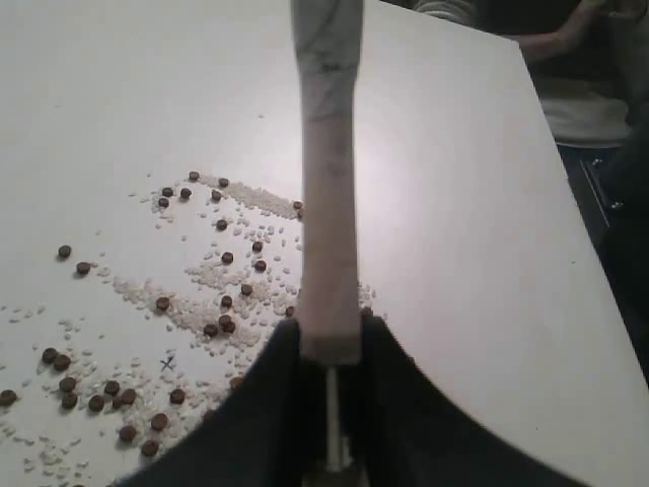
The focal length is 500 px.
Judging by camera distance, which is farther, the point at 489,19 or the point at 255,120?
the point at 489,19

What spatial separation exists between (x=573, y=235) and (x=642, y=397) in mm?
156

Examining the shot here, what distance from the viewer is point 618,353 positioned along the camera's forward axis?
14.18 inches

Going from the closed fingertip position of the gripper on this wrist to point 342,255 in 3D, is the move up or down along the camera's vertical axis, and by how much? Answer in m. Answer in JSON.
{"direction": "up", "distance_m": 0.025}

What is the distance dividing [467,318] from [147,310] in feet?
0.698

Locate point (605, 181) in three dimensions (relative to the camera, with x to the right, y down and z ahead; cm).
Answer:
(26.4, -3.7, 47.1)

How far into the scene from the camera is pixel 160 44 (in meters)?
0.537

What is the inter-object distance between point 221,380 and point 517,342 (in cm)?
20.2

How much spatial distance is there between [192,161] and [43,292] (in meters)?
0.156

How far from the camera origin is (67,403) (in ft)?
0.806

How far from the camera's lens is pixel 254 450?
67mm

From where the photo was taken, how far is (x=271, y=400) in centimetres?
8.1

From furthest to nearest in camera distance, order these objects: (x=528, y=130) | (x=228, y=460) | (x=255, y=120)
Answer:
(x=528, y=130)
(x=255, y=120)
(x=228, y=460)

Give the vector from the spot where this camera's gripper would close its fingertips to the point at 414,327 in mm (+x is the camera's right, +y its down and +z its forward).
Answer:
(59, 39, 214)

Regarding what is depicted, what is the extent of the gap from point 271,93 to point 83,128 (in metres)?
0.187

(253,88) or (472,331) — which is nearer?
(472,331)

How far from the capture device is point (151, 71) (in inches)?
19.37

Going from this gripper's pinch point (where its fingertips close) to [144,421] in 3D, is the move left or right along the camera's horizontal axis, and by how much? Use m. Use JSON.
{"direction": "left", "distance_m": 0.090}

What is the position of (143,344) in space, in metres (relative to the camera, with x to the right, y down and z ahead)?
(-0.100, 0.069, 0.281)

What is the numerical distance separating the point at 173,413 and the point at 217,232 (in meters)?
0.133

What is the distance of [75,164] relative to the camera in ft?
1.224

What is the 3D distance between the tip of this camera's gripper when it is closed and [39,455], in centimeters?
18.7

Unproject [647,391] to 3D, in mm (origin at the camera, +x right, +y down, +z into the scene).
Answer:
(220, 116, 342)

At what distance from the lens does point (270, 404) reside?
80 millimetres

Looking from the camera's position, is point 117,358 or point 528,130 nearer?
point 117,358

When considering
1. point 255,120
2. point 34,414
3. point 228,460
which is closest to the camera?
point 228,460

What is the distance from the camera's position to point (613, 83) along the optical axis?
38.44 inches
